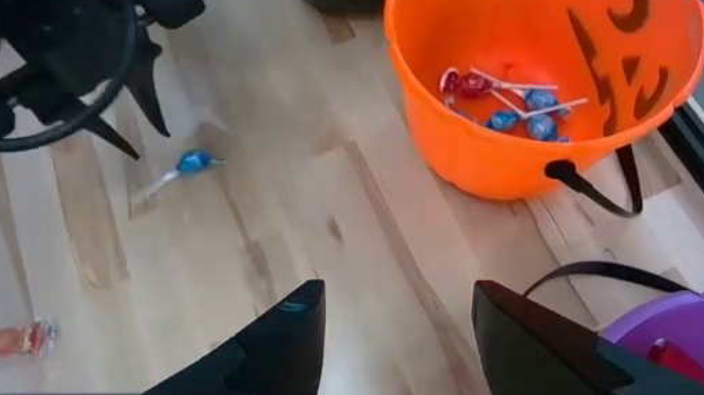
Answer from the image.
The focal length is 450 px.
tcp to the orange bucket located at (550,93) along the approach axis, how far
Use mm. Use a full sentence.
Moving straight along its axis, the tool tip reaches the level of the orange bucket located at (550,93) after 290 mm.
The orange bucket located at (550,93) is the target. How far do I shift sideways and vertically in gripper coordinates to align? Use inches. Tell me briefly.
You'd move 5.5 in right and 1.2 in up.
